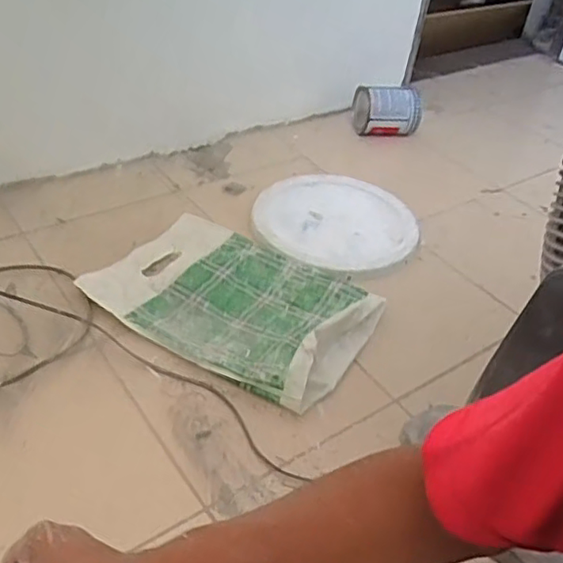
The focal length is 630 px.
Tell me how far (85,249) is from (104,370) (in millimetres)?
320

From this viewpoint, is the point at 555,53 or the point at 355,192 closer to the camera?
the point at 355,192

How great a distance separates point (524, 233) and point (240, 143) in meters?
0.63

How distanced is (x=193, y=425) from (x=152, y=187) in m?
0.60

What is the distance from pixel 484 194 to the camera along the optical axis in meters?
1.36

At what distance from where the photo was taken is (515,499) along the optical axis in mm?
324

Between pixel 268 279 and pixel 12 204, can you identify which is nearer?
pixel 268 279

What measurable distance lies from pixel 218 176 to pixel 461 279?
543 mm

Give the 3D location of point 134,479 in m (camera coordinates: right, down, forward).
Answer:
(-0.171, 0.229, 0.731)

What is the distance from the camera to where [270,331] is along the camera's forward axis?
939mm

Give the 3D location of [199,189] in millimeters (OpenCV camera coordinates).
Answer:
(-165, -186, 1279)

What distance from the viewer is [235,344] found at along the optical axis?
915mm

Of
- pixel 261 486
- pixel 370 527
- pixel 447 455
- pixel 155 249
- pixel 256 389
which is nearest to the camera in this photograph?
pixel 447 455

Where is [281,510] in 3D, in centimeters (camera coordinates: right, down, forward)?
(0.0, 15.5, 42.8)

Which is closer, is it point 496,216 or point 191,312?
point 191,312

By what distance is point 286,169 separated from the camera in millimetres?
1417

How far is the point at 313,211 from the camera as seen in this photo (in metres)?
1.20

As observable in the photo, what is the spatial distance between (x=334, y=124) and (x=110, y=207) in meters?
0.59

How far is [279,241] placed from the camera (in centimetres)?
112.2

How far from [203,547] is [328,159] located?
1.13 m

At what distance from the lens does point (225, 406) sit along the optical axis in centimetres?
83.4

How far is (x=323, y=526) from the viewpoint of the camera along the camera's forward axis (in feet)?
1.36

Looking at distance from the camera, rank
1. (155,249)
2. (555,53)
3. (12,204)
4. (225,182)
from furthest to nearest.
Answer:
(555,53), (225,182), (12,204), (155,249)
